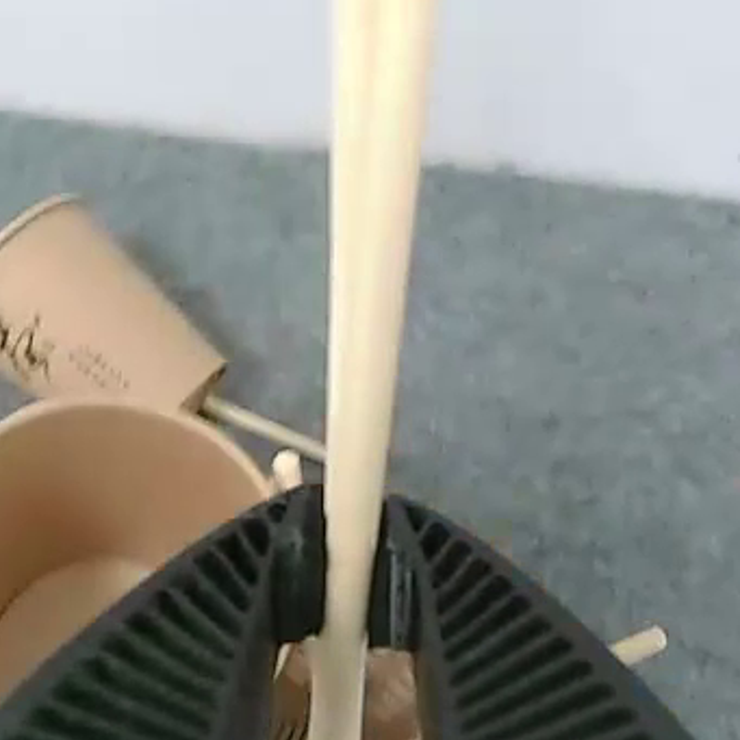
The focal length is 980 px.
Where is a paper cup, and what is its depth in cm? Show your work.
Position in the image: (53, 307)
Edge pixels: (23, 387), (145, 276)
Apparent size = √((145 − 23)² + (387 − 276)²) = 165 px
Real size ≈ 6.2 cm
Distance from the camera = focal length × real size / apparent size = 980 × 6.2 / 165 = 36.8 cm
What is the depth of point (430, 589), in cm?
11.1
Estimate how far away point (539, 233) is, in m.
0.508
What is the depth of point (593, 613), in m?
0.395
